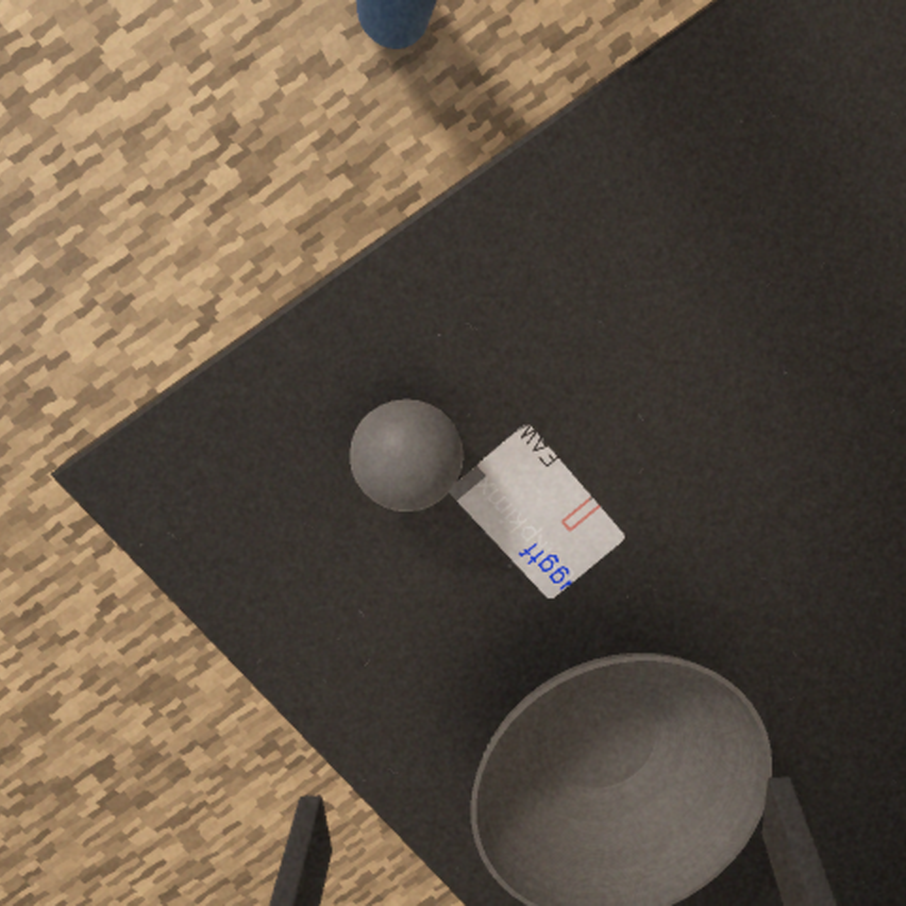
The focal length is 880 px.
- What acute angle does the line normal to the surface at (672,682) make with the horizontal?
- 49°.
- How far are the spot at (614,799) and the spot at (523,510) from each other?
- 0.188 m.
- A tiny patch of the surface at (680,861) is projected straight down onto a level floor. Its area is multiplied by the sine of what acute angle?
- 37°.
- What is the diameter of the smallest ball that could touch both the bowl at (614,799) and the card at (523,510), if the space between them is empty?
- 0.040 m.
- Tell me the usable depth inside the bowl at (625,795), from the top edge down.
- 0.048 m.
